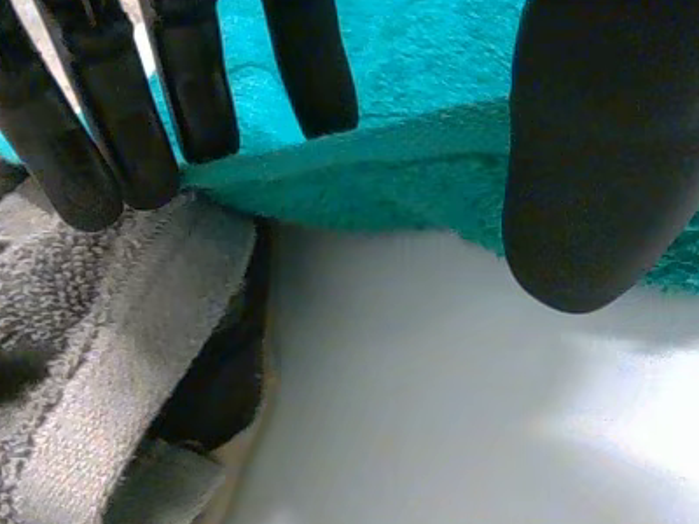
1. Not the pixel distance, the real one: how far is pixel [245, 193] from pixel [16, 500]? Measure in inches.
Approximately 3.0 in.
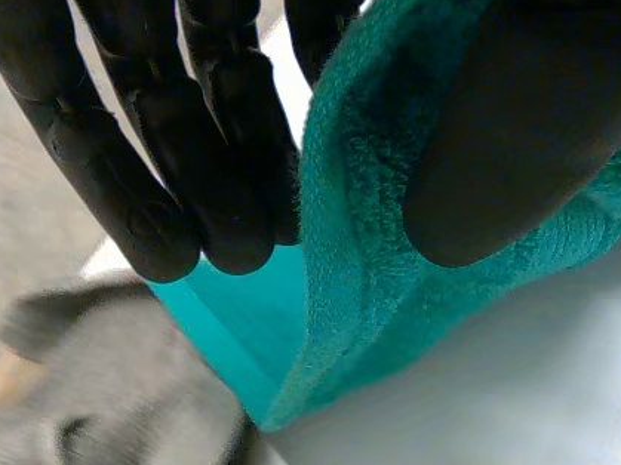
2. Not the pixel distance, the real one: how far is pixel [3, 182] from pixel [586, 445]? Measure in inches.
Approximately 22.4 in.
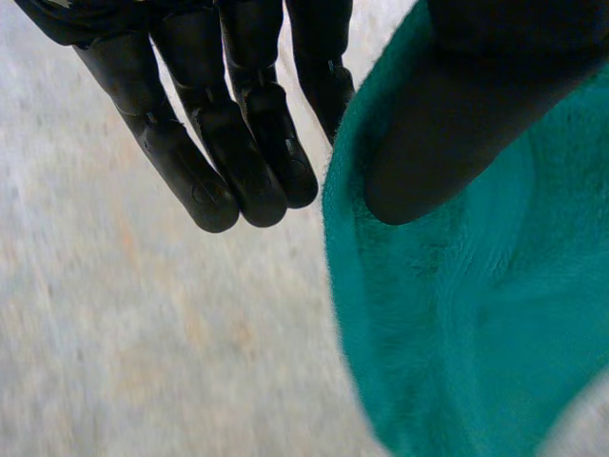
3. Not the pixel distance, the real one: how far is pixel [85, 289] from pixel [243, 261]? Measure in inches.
Approximately 8.2 in.
